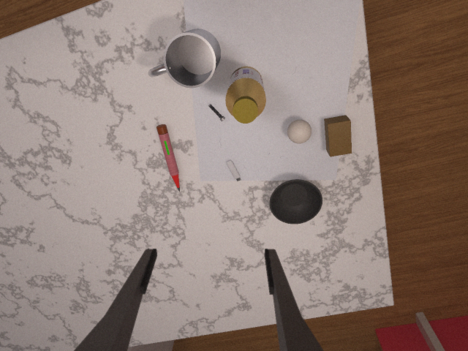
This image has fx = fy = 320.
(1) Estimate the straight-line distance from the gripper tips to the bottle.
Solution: 10.5 inches
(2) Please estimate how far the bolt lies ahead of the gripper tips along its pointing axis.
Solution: 15.7 inches
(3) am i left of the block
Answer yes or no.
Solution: yes
